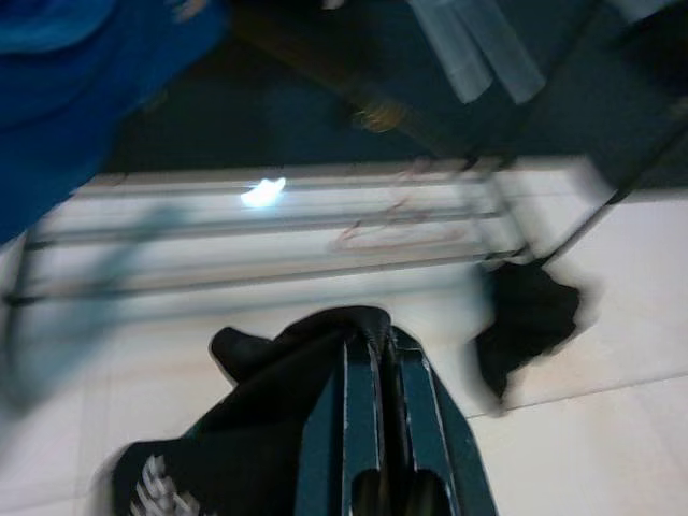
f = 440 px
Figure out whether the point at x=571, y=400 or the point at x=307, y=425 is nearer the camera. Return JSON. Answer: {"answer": "point at x=307, y=425"}
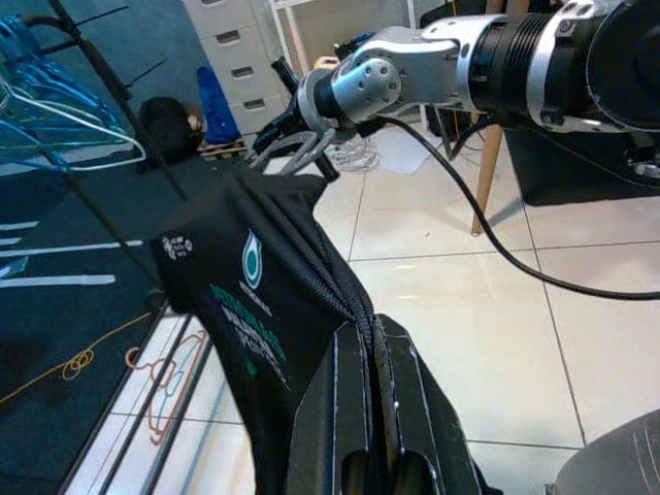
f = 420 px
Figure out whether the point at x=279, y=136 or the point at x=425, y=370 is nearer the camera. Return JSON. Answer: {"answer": "point at x=425, y=370"}
